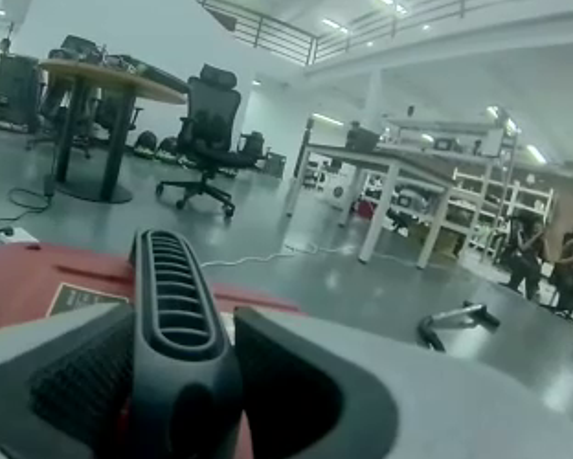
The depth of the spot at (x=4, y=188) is 925 mm.
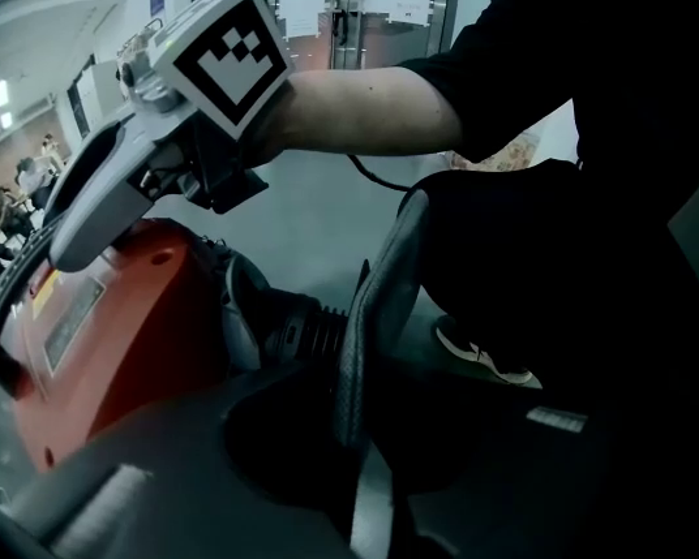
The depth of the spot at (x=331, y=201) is 898 mm.
